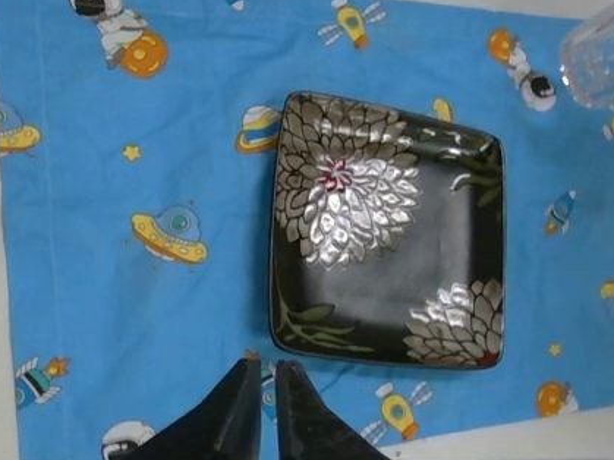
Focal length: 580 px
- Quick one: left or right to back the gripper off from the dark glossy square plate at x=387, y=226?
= left
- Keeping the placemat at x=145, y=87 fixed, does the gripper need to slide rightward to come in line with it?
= No.
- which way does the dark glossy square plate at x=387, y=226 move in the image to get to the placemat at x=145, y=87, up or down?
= up
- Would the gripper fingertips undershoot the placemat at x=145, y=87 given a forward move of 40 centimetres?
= No.
